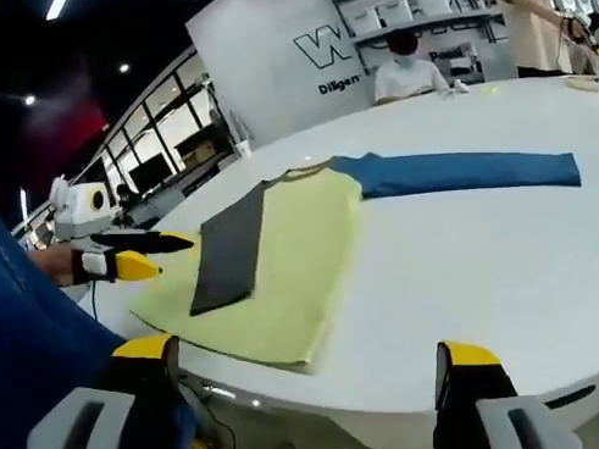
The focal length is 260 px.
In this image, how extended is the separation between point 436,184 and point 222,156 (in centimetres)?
273.5

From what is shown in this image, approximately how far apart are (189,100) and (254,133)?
1.703 meters

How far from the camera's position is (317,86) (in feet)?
8.589

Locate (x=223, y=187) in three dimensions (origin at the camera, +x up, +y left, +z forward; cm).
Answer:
(12.7, 25.8, 84.6)

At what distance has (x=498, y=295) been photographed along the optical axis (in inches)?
5.29

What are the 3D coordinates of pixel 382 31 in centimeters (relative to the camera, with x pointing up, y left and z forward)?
(160.5, -68.6, 160.6)

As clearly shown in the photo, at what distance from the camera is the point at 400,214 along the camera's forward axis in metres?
0.276

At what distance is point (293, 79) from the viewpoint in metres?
2.617

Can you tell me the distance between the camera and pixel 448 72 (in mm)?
1970

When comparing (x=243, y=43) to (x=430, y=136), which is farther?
(x=243, y=43)

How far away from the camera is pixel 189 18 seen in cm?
226.3

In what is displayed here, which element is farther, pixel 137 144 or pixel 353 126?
pixel 137 144

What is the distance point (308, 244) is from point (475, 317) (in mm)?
205

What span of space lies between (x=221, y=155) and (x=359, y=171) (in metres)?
2.580

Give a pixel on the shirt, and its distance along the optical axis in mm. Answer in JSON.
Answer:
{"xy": [298, 267], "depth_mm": 272}

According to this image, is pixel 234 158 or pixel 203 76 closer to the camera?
pixel 234 158

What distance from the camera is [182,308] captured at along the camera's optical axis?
296 millimetres

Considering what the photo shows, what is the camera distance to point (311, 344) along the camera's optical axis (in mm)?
176
